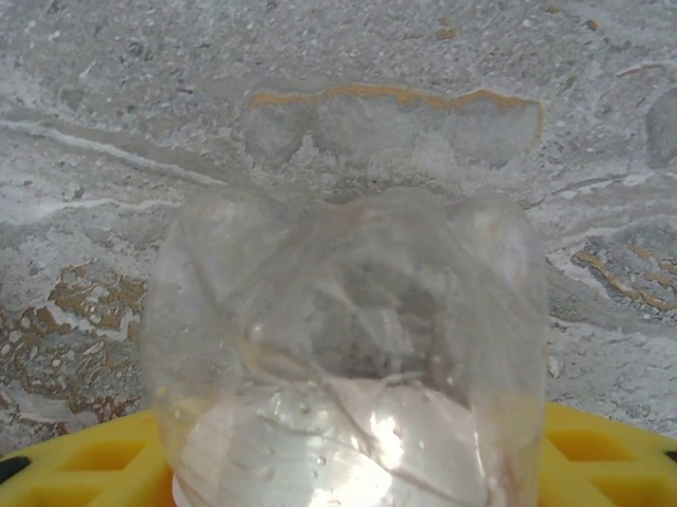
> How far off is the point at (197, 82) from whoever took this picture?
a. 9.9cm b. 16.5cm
a
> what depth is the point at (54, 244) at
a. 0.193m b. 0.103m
b
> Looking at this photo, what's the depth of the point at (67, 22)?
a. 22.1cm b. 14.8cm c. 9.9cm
c
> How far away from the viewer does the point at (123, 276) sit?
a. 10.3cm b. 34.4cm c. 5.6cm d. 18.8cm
a
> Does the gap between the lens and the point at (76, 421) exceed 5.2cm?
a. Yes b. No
a
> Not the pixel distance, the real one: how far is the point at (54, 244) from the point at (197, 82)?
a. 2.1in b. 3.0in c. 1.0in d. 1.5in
a
